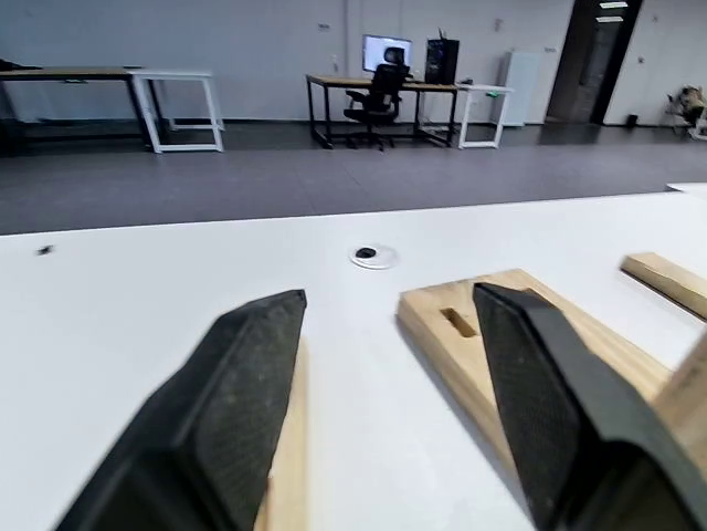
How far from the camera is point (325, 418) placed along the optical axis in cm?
21.3

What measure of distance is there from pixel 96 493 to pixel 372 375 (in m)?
0.210

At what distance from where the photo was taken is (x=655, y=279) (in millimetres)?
377

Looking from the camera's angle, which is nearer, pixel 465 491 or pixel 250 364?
pixel 250 364

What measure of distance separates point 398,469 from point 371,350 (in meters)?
0.094

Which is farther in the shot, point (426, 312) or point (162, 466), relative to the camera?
point (426, 312)

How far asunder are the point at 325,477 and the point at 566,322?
164mm

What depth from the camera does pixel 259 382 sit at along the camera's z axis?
0.233ft

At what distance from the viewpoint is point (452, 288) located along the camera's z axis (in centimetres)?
30.6

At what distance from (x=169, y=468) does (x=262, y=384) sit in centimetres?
2.5

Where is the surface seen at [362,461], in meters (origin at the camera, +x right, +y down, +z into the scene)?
(-0.003, 0.103, 0.193)

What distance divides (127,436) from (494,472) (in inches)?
7.88

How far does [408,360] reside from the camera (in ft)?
0.855

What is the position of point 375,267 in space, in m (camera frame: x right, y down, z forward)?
(0.009, -0.018, 0.382)

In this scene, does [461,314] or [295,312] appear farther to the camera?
[461,314]

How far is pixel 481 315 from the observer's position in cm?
9.5

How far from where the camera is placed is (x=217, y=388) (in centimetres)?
5.7

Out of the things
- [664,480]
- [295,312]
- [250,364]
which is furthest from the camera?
[295,312]

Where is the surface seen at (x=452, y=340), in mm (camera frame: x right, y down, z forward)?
(63, 42, 245)

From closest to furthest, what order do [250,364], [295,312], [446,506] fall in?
[250,364] → [295,312] → [446,506]

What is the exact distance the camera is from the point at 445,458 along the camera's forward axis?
199 millimetres

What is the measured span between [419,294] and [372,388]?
0.095 metres

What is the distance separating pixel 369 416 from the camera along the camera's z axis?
0.217 m
